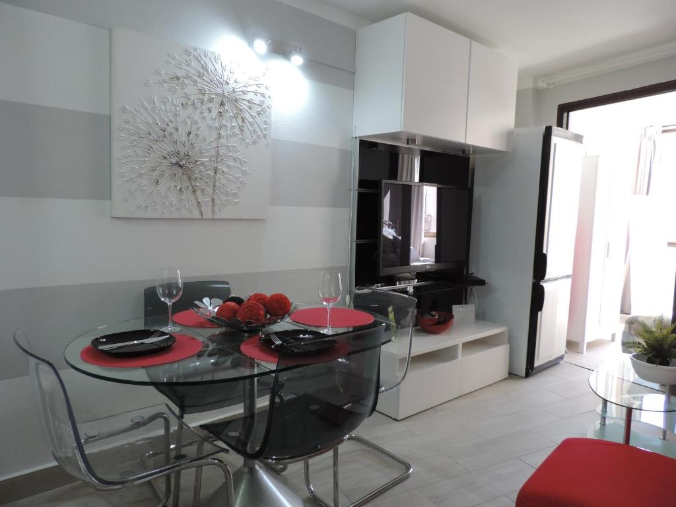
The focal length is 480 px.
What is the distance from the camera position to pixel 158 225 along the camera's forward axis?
2.46m

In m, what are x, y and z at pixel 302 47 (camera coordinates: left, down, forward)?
(0.21, -1.20, 2.80)

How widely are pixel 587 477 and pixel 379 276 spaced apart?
196 centimetres

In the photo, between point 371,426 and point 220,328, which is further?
point 371,426

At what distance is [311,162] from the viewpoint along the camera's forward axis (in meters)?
3.04

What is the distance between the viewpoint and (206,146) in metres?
2.56

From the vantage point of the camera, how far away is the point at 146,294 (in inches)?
91.4

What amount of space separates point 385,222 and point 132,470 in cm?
217

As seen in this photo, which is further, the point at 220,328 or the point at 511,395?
the point at 511,395

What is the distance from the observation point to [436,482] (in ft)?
7.32

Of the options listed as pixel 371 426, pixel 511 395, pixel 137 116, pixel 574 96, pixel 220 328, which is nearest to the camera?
pixel 220 328

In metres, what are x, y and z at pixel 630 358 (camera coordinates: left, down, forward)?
(-1.43, 0.51, 2.35)

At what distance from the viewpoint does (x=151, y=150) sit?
237 centimetres

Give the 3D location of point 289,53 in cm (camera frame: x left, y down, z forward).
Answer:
(28, -117, 282)

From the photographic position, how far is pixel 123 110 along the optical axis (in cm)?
226

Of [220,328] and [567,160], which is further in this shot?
[567,160]

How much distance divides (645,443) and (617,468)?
1132 millimetres

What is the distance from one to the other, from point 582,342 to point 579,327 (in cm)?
14

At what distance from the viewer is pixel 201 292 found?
8.21 ft

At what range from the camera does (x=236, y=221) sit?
2.74 meters

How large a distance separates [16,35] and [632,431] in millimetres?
3627

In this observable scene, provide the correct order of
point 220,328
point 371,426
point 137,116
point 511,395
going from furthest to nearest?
point 511,395 → point 371,426 → point 137,116 → point 220,328

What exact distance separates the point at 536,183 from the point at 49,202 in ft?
10.2
